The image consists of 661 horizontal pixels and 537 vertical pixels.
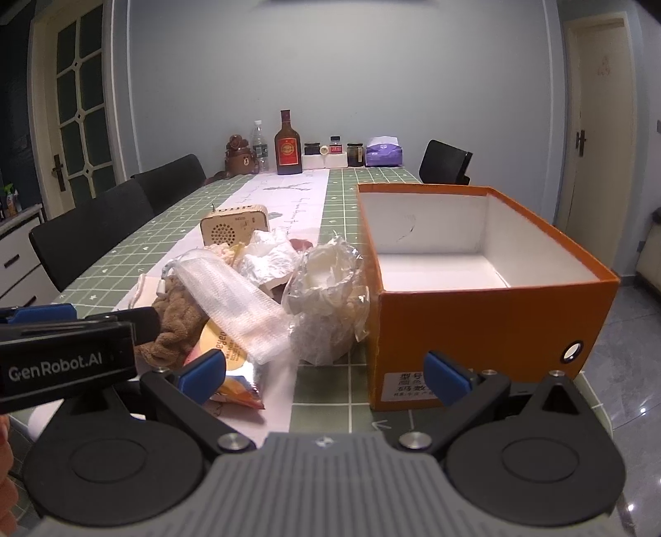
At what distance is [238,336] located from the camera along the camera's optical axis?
273 mm

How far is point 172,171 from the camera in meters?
0.963

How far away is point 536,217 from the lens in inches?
11.87

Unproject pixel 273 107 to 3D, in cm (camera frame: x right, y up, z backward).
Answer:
(-21.9, 71.9, -115.9)

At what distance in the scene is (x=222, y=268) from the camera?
32.0cm

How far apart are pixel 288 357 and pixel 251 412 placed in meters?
0.074

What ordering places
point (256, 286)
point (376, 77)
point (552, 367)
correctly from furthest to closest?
point (376, 77), point (256, 286), point (552, 367)

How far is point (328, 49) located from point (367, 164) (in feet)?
1.741

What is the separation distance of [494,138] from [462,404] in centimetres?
148.6

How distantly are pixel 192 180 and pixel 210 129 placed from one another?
1.025 feet

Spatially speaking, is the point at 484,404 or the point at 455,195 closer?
the point at 484,404

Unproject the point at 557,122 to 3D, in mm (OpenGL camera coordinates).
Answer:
(1152, 769, -1067)

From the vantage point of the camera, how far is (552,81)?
0.962 m

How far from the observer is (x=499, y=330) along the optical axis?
0.192 metres

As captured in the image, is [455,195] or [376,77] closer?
[455,195]

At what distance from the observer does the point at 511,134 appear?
1.148 meters

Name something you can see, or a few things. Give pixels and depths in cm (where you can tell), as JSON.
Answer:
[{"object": "door frames", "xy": [574, 123]}, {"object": "tiled floor", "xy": [636, 371]}, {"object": "crinkled plastic bag", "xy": [326, 298], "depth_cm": 23.9}]

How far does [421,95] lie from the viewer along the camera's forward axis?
1108mm
